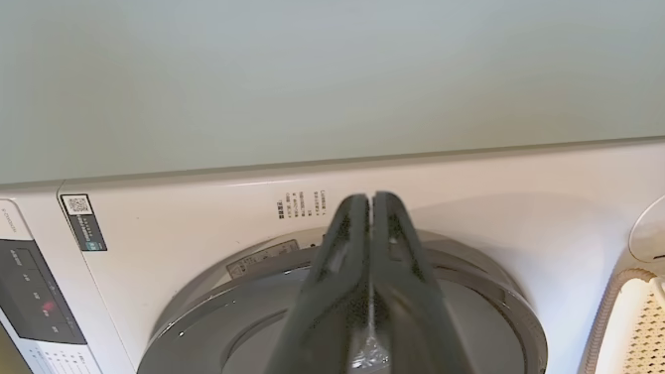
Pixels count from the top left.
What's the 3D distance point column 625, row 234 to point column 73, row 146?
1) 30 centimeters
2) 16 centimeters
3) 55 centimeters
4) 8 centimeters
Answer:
3
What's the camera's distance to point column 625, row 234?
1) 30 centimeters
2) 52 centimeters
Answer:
2
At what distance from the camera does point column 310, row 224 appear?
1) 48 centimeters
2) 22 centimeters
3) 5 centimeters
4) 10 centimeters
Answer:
1
